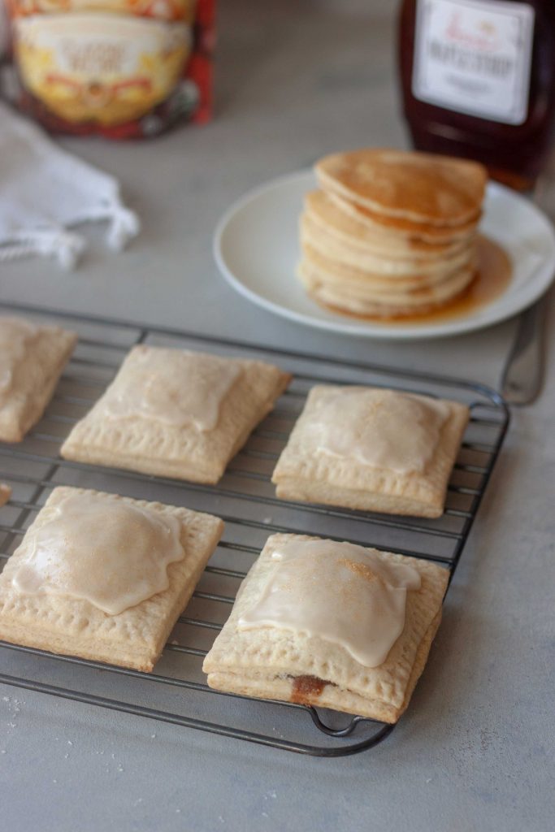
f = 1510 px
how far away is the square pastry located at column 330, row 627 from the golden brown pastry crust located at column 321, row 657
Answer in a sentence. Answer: They're about 1.2 cm apart.
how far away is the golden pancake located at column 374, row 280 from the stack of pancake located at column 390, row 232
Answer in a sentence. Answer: They're about 3.4 cm apart.
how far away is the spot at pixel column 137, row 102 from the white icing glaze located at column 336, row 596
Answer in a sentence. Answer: They're about 48.5 cm apart.
